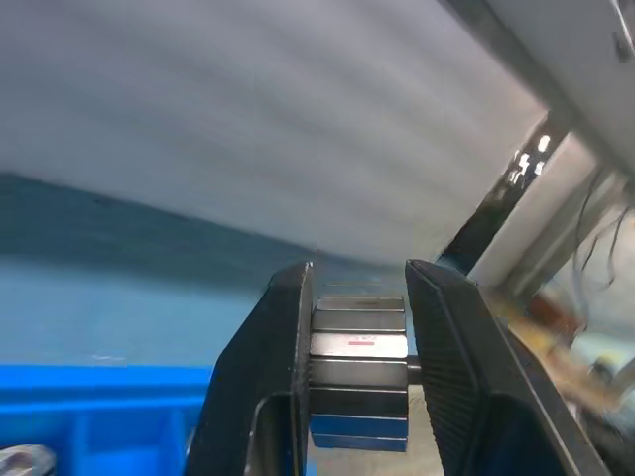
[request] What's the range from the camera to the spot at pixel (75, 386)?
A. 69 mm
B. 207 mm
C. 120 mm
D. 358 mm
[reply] B.
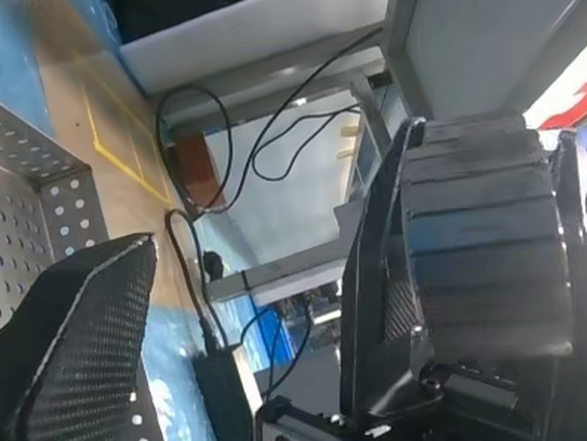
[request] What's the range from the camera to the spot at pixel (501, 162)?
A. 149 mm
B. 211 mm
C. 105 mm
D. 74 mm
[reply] C.
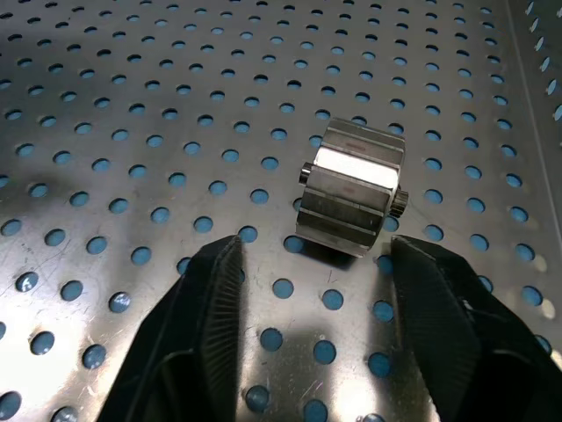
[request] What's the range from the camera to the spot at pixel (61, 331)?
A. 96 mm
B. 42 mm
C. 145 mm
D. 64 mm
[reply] A.
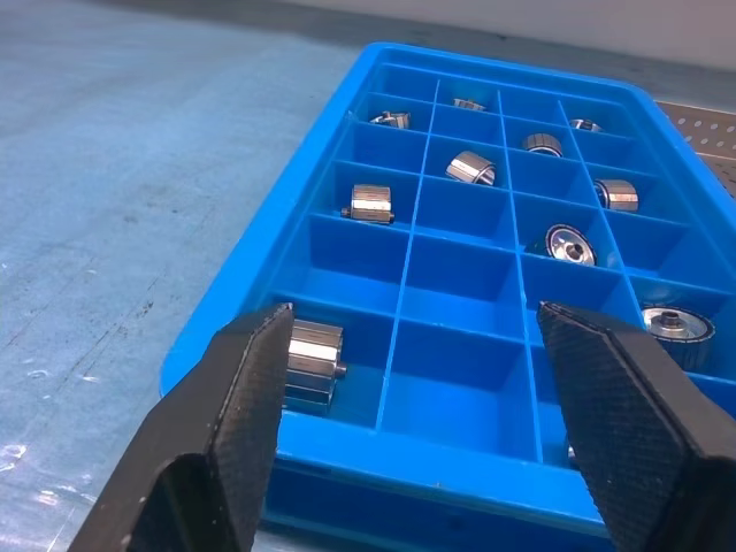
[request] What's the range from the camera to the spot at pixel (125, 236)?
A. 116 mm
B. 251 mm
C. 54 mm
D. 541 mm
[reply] B.
